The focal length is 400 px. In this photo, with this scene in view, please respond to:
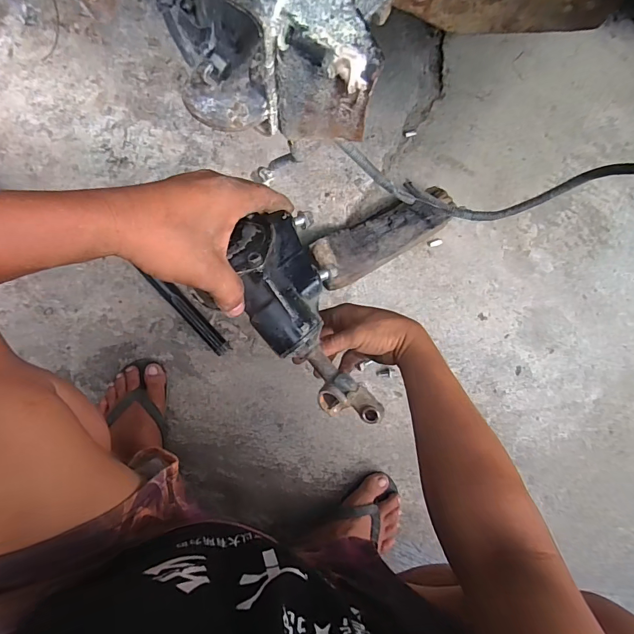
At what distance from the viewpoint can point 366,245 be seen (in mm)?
674

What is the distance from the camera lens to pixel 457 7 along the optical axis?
35.4 centimetres

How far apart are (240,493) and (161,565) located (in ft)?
1.29

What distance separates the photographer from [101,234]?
0.24 m

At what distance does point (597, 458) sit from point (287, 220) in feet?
2.43

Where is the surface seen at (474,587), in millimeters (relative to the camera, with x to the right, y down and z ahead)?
(124, 215, 319)

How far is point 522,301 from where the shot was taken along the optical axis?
75.5 cm

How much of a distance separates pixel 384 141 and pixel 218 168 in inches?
12.47

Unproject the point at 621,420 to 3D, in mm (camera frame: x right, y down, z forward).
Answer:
(561, 192, 754)

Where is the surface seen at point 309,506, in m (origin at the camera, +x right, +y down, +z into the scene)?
(-0.015, 0.316, 0.659)

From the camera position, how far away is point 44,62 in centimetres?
68.4

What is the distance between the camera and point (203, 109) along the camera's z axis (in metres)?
0.27

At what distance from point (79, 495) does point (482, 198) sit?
78.7cm

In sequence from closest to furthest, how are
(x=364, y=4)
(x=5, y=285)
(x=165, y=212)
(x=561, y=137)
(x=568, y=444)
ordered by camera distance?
(x=165, y=212)
(x=364, y=4)
(x=5, y=285)
(x=568, y=444)
(x=561, y=137)

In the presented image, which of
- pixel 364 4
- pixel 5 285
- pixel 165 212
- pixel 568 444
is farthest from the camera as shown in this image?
pixel 568 444

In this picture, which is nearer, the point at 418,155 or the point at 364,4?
the point at 364,4

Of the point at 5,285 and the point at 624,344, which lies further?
the point at 624,344

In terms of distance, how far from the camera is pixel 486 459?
14.18 inches

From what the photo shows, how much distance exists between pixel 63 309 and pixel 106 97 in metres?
0.38

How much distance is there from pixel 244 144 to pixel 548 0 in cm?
50.5

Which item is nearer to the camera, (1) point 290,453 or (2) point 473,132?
(1) point 290,453

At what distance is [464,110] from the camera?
2.625 ft

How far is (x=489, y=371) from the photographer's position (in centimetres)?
72.8
